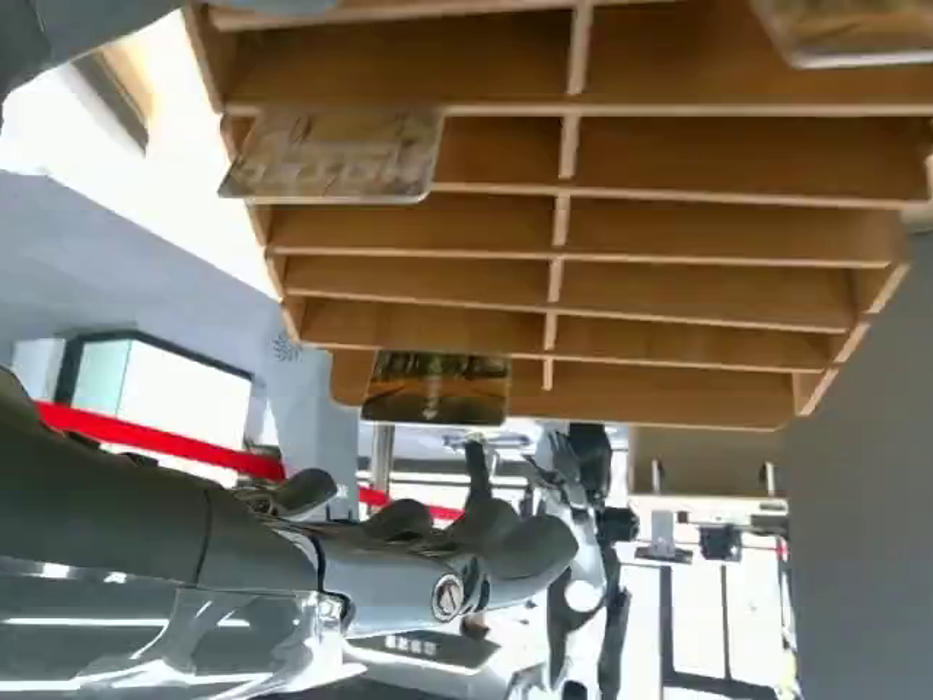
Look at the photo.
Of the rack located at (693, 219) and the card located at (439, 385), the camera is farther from the card.
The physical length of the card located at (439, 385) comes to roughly 5.6 cm.
